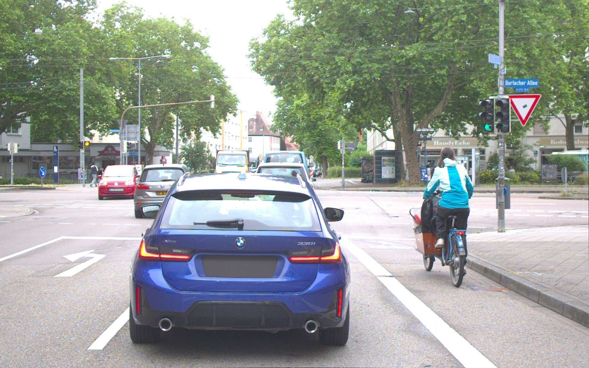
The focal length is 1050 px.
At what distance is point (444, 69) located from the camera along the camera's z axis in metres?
65.4

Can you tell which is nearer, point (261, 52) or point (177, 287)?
point (177, 287)

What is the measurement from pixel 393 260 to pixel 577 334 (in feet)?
24.2

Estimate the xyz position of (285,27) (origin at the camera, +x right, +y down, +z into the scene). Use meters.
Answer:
(-0.46, -10.31, 71.32)

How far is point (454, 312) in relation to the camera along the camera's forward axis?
36.9ft

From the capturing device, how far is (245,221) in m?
7.90

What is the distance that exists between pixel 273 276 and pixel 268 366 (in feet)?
2.48

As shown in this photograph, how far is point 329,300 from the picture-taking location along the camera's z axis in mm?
7784

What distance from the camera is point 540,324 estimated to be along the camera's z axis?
10.5m

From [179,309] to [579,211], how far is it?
2737 cm

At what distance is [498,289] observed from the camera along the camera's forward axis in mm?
13690

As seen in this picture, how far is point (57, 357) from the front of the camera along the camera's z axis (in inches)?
327

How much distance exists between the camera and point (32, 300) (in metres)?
12.1

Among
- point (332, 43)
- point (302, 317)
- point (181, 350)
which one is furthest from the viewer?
point (332, 43)

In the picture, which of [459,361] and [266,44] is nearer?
[459,361]

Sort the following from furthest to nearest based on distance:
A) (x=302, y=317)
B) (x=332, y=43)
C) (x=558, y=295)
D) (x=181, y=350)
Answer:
(x=332, y=43) > (x=558, y=295) > (x=181, y=350) > (x=302, y=317)

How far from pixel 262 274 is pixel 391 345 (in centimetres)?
166

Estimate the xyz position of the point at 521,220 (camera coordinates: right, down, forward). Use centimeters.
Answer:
(646, 111, 2960)

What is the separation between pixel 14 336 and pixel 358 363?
10.7 feet

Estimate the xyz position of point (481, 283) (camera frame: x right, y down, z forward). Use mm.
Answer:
(2568, 1390, 14274)

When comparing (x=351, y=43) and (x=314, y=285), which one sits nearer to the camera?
(x=314, y=285)

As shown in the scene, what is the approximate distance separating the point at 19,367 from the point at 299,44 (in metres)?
61.5

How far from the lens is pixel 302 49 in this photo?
70.7 m
